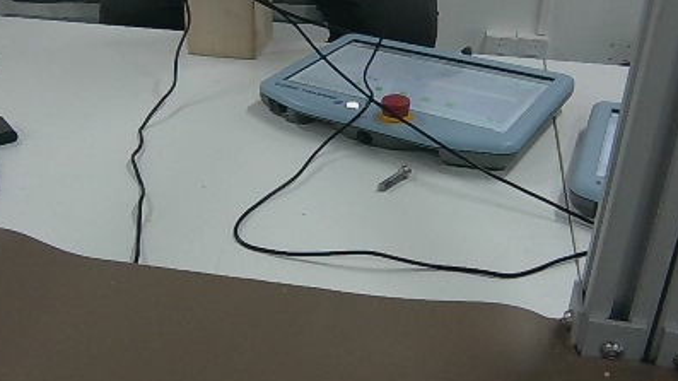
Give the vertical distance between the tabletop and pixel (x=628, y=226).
Its height is 7.5 cm.
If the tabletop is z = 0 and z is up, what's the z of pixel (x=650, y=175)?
Its height is 10.0 cm.
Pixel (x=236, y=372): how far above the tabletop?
It's 0.0 cm up.
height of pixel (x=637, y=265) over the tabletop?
Its height is 5.5 cm.
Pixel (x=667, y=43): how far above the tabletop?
It's 15.7 cm up.
